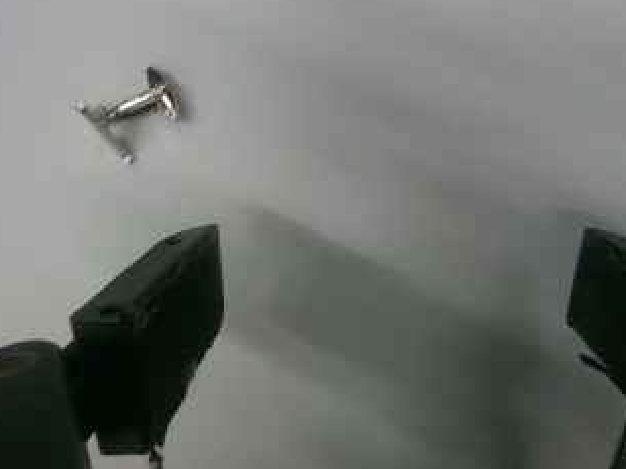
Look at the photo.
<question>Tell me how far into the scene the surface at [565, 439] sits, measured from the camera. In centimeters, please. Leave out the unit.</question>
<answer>10.7</answer>
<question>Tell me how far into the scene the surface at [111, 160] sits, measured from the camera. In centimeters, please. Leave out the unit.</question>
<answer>13.0</answer>
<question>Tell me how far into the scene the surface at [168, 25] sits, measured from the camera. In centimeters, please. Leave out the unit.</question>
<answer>13.1</answer>
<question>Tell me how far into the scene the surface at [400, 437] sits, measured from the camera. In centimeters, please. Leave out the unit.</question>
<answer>11.3</answer>
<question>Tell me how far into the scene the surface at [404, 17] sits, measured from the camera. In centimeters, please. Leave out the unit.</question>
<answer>12.2</answer>
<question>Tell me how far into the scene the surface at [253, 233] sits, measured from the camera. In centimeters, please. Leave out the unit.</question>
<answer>12.2</answer>
